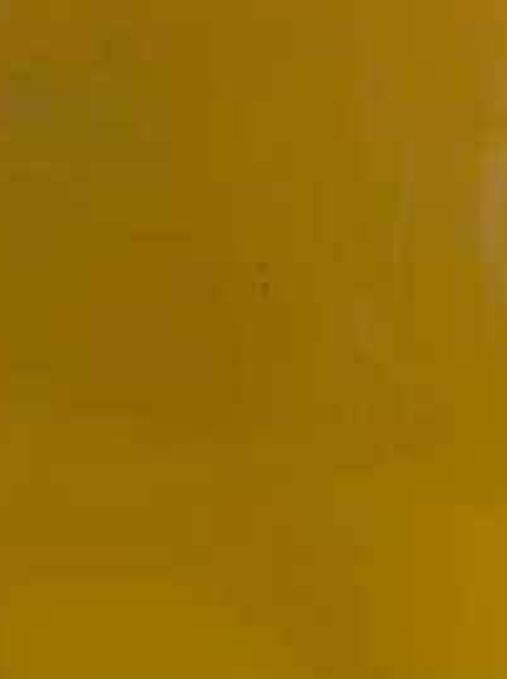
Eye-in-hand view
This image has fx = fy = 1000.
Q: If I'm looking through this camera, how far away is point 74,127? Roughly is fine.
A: Close to 12cm.
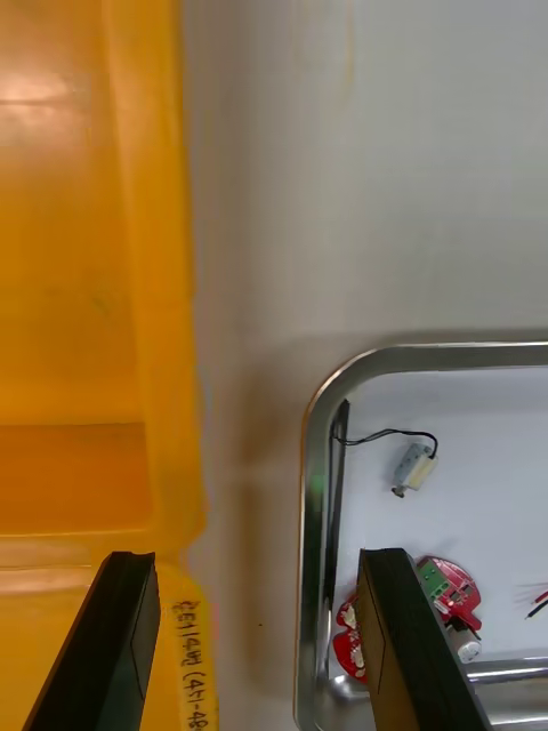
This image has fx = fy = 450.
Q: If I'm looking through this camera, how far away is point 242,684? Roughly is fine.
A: Close to 29cm.
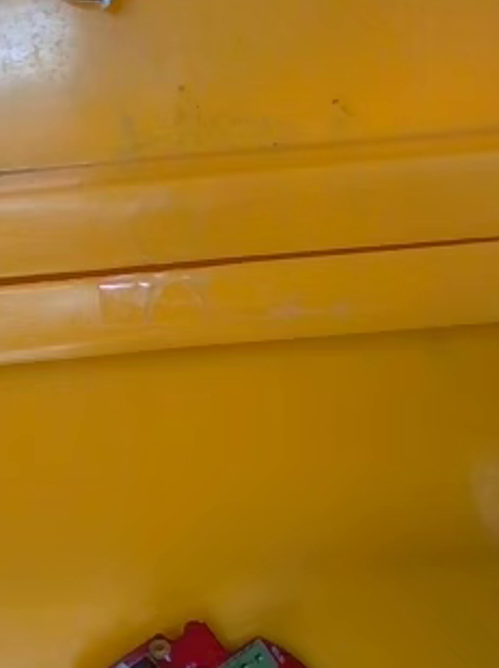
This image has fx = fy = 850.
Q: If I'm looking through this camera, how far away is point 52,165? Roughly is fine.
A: Close to 22cm.
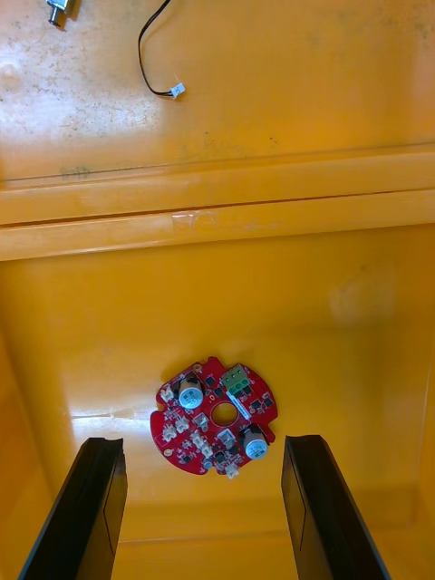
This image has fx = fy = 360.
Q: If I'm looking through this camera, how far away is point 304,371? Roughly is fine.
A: Close to 25cm.
